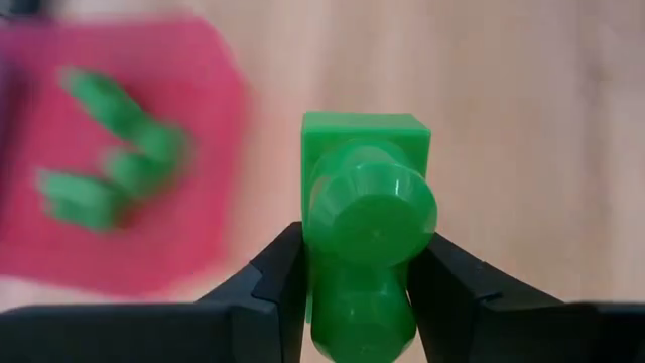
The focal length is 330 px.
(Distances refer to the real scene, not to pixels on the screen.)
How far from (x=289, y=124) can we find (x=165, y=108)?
4.58 inches

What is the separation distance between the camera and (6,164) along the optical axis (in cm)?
31.0

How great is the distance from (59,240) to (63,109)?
124mm

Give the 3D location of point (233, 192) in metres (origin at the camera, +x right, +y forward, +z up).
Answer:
(-0.072, 0.257, -0.006)

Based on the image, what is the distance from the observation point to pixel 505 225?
0.696 feet

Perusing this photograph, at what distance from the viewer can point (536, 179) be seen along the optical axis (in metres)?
0.213

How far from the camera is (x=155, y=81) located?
29.1cm

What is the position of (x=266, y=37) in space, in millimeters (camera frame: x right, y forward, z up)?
(-49, 274, 124)

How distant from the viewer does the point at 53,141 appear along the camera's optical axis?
303 millimetres

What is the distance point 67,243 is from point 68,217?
4.4 centimetres

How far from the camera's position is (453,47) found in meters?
0.239

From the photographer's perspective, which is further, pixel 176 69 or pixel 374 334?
pixel 176 69

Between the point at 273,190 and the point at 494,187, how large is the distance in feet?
0.511

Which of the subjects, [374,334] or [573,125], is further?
[573,125]

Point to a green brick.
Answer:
(365, 232)

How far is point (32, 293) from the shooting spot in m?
0.274

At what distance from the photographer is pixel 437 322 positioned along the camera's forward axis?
77mm

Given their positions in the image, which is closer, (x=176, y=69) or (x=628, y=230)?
(x=628, y=230)
